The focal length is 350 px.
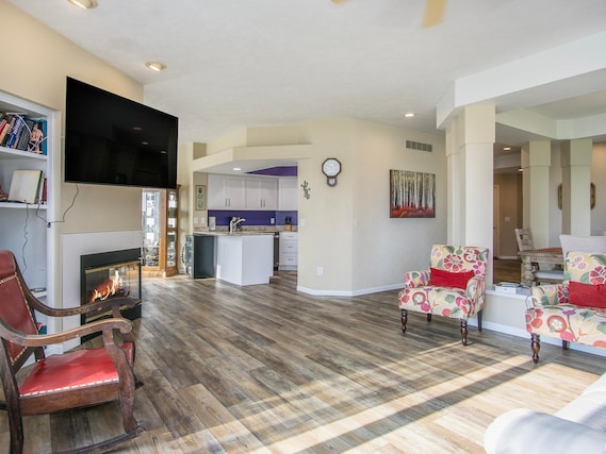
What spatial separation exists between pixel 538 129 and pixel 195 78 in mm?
5092

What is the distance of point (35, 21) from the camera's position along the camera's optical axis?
272cm

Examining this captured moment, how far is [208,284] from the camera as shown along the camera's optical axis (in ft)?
20.2

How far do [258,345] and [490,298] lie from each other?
252 centimetres

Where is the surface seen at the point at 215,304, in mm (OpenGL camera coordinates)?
(-1210, -1076, -4780)

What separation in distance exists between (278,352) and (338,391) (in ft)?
2.74

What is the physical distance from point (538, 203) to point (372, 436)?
226 inches

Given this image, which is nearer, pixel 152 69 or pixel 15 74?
pixel 15 74

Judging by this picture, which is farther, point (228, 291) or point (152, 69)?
point (228, 291)

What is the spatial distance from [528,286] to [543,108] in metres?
2.67

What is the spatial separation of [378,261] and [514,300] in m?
2.25

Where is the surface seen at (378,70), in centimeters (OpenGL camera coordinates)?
(79, 165, -373)

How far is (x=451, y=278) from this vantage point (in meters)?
3.74

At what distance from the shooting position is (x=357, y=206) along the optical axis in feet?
17.7

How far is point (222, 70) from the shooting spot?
146 inches

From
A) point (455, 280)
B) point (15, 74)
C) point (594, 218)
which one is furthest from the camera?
point (594, 218)

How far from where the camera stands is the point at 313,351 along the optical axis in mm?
3144

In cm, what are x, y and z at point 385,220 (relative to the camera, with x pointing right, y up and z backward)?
(133, 10, -574)

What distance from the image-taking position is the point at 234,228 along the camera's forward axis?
7.62 meters

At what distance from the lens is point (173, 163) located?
3.77 metres

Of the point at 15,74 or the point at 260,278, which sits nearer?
the point at 15,74

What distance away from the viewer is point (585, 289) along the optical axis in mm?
3018

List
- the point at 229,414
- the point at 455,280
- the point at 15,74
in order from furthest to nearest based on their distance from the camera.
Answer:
the point at 455,280, the point at 15,74, the point at 229,414
